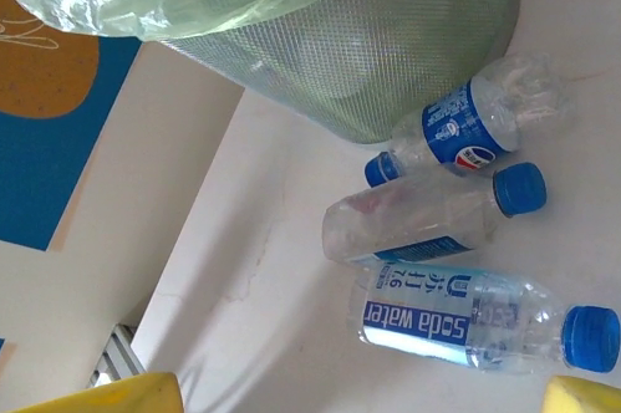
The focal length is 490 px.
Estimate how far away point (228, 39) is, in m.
0.291
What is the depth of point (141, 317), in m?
0.716
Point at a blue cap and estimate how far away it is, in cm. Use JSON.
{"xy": [590, 332], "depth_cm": 23.5}
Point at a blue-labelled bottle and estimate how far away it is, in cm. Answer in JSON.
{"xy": [472, 317], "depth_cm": 26.6}
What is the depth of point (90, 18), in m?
0.264
